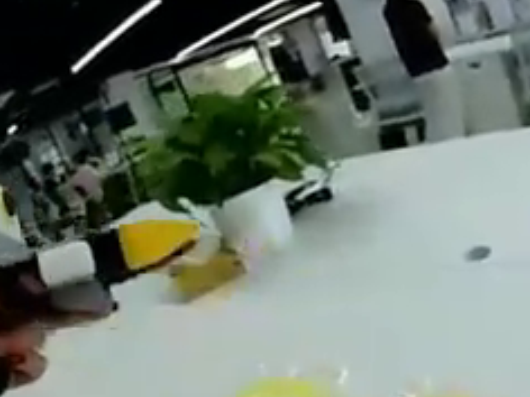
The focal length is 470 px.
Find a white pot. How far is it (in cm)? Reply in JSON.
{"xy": [257, 223], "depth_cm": 89.4}
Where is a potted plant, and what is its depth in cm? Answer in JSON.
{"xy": [221, 155], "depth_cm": 78.4}
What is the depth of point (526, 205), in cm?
64.9
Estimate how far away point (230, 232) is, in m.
0.901
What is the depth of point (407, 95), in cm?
332.5
